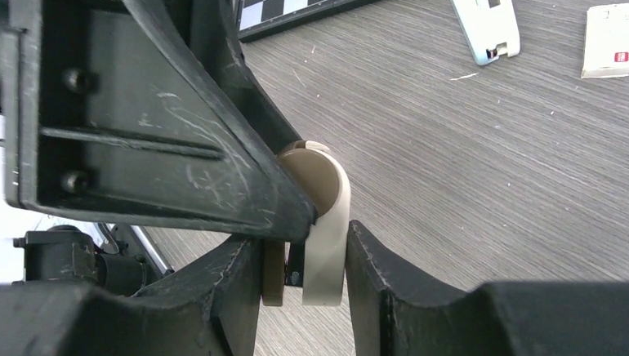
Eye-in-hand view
Operator: When you look at this photo, can you tell me which of the two, point column 461, row 211 or point column 312, row 245, is positioned farther away from the camera that took it?
Robot: Point column 461, row 211
Operator: Depth to point column 449, row 152, please. Give it in centimeters.
Robot: Approximately 32.9 cm
Operator: Can you tell how far point column 516, row 19 is from the camera? Give it in centimeters.
Robot: Approximately 33.3 cm
Operator: Say whether point column 52, row 270 is located less than 55 cm from the camera that shot this. Return a boolean.
Robot: True
Operator: For this image, determine the depth of point column 390, row 38. Give it in centimeters.
Robot: Approximately 39.2 cm
Operator: how far away is point column 446, row 197 from the camera in this shot
Give it in centimeters.
Robot: Approximately 31.9 cm
